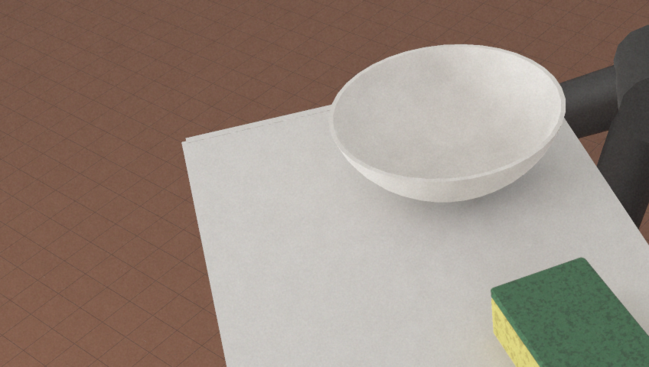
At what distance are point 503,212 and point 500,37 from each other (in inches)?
53.32

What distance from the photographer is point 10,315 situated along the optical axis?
169.7cm

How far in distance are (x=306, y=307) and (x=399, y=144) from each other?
0.528 ft

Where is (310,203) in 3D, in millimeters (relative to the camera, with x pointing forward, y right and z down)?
(812, -9, 14)

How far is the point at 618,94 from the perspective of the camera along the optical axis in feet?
4.046

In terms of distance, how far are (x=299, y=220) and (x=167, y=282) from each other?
3.077 feet

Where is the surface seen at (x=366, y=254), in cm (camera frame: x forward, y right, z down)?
(76.5, 2.6, 4.5)

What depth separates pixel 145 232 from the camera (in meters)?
1.803

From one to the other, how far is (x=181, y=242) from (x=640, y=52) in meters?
0.791

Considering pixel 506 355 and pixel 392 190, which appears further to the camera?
pixel 392 190

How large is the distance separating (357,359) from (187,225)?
113.0cm

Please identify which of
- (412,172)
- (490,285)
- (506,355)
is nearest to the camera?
(506,355)

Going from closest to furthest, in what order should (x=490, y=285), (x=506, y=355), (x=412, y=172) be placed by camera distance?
1. (x=506, y=355)
2. (x=490, y=285)
3. (x=412, y=172)

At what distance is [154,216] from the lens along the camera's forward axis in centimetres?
182.9

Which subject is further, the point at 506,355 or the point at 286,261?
the point at 286,261

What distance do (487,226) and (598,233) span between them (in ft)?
0.226

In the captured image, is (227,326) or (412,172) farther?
(412,172)

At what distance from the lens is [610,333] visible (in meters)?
0.637

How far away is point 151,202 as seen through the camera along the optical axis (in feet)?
6.094

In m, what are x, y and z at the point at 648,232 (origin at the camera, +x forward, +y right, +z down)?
(1.659, 0.442, 0.066)

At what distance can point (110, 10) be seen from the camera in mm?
2351

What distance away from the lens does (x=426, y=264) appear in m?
0.750

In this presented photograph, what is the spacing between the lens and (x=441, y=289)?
2.398 ft
